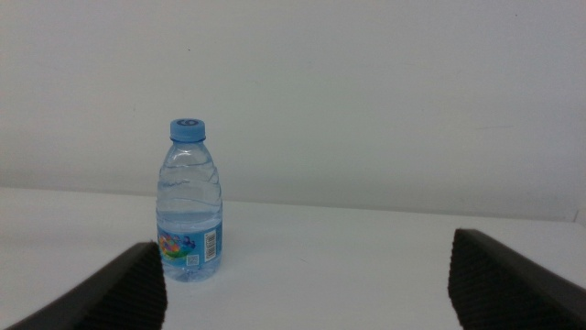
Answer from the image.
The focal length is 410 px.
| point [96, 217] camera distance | 21.1 inches. |
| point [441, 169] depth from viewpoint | 26.3 inches. |
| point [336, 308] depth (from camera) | 16.5 inches. |
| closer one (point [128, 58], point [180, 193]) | Point [180, 193]. |
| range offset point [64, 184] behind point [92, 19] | 3.6 inches. |
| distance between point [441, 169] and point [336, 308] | 13.7 inches. |
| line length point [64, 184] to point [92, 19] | 10.5 inches. |
